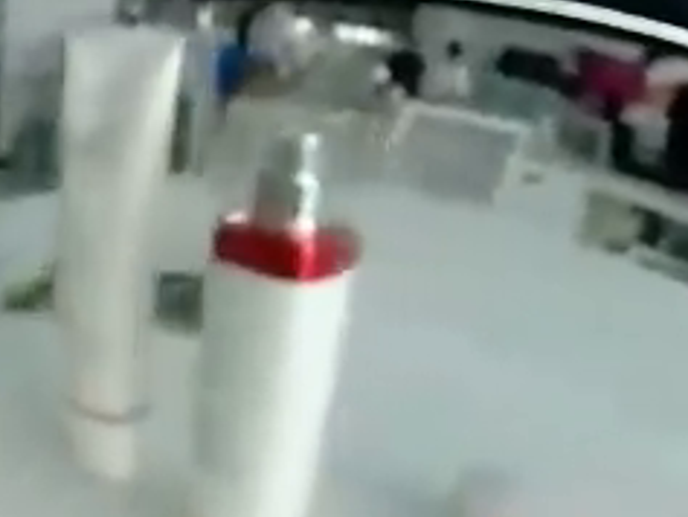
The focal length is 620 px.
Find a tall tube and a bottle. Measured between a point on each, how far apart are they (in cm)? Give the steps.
Tall tube: at (123, 68), depth ≈ 20.1 cm
Bottle: at (280, 280), depth ≈ 17.3 cm
Gap in the image plane ≈ 10.0 cm
Depth gap = 20.1 − 17.3 = 2.8 cm
Total distance = √(gap in the image plane² + depth gap²) = √(10.0² + 2.8²) = 10.4 cm
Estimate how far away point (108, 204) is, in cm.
21.5
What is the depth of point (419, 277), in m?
0.59
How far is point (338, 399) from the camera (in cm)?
35.3
